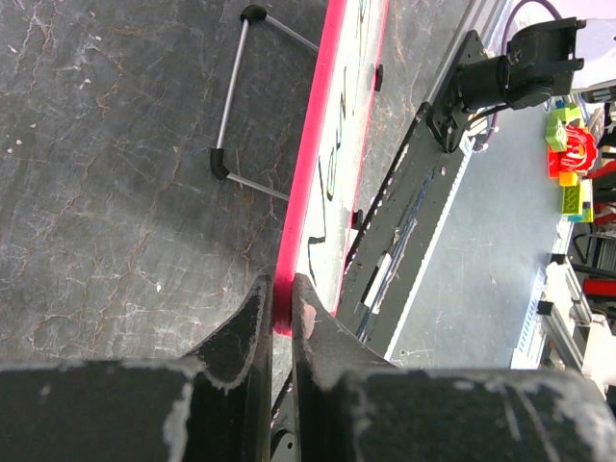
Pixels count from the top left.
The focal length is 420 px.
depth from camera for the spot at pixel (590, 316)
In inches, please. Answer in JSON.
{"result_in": 38.9}

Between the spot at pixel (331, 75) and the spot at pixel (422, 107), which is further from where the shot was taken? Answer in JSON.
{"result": "spot at pixel (422, 107)"}

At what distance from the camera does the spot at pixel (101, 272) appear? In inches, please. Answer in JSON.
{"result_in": 10.9}

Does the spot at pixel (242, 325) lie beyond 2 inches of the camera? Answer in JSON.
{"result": true}

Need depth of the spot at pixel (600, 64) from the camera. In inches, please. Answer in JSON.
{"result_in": 18.2}

